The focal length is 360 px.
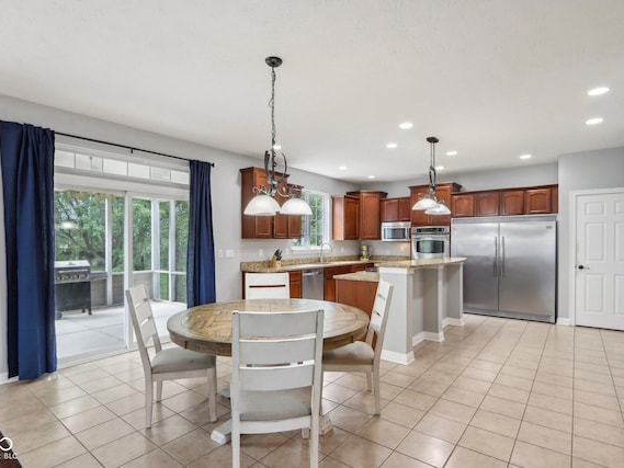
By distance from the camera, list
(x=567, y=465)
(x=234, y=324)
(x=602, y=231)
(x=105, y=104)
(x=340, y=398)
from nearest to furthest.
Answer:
1. (x=234, y=324)
2. (x=567, y=465)
3. (x=340, y=398)
4. (x=105, y=104)
5. (x=602, y=231)

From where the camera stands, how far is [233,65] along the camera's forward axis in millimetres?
2657

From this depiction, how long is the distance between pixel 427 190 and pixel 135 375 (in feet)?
18.2

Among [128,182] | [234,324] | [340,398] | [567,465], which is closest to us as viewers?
[234,324]

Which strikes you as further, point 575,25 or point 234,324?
point 575,25

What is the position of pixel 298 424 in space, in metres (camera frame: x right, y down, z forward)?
(-0.07, 0.96, 1.80)

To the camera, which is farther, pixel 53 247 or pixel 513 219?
pixel 513 219

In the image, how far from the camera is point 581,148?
4.94 m

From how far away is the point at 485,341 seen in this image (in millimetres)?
4485

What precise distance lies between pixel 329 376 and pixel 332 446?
1163 mm

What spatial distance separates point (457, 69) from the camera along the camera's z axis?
106 inches

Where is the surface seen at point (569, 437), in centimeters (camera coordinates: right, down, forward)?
(168, 133, 229)

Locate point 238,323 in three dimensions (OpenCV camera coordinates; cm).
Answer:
(-35, 43, 171)

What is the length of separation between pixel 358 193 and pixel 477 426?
5.74 m

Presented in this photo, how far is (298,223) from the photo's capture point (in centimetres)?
610

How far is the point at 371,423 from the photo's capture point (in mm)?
2503

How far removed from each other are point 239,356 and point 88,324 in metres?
3.26

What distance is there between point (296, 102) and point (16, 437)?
328 cm

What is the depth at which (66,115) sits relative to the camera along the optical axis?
363 cm

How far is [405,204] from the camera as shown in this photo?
733 cm

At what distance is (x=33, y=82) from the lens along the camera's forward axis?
2.98 m

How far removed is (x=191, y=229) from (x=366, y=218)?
4113 mm

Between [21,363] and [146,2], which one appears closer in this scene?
[146,2]
